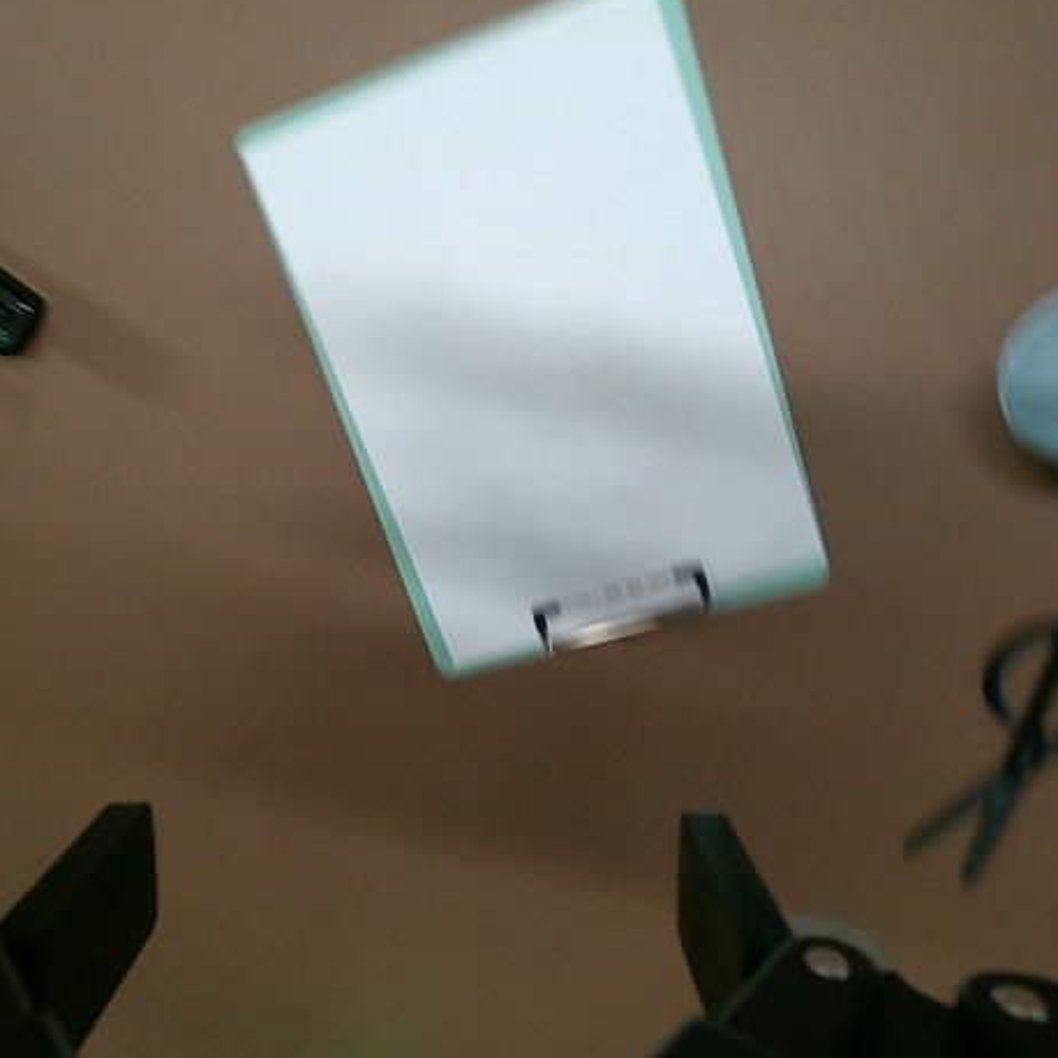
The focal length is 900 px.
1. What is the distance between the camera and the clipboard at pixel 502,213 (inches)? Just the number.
17.3
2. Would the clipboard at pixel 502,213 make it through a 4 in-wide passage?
nope
